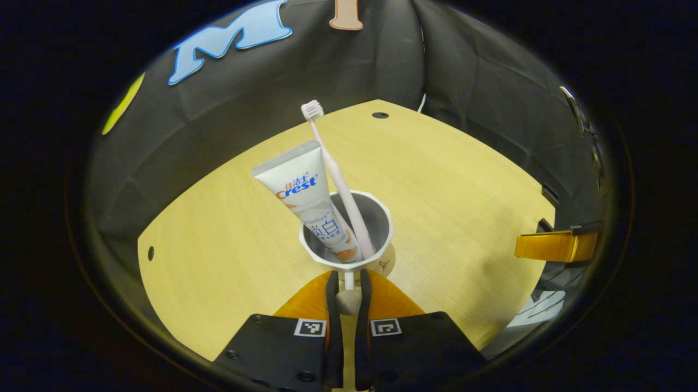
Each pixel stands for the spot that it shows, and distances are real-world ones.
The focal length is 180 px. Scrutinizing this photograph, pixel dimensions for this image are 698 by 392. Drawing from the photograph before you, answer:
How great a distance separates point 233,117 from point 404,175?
1.577ft

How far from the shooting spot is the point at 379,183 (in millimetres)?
335

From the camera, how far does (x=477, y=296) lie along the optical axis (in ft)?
0.576

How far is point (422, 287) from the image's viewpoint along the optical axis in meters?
0.207

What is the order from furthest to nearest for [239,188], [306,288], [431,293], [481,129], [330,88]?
[481,129] > [330,88] > [239,188] > [431,293] > [306,288]

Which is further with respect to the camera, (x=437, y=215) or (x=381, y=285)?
(x=437, y=215)

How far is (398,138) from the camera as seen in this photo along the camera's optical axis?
0.435 meters

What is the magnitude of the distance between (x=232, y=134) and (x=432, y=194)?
541mm

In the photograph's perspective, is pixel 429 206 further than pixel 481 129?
No

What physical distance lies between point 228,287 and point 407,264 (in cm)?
33.9

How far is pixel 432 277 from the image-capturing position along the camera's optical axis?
0.215 metres

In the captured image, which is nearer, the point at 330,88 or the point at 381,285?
the point at 381,285

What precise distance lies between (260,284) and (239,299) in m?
0.068

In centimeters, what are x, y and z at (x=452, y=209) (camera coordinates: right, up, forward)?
(19.5, -2.2, 28.3)

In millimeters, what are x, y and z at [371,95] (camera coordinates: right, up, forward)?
(92, 458, 565)

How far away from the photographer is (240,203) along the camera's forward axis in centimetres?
36.0

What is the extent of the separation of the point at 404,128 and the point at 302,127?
1.040 ft

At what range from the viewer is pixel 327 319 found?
0.068m

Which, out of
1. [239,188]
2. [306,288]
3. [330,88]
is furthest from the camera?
[330,88]

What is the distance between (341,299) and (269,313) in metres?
0.226

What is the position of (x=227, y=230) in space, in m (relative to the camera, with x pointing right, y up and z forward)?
(-0.277, -0.081, 0.325)

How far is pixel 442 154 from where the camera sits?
37.8 centimetres

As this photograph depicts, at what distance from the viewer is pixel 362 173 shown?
35.6 centimetres
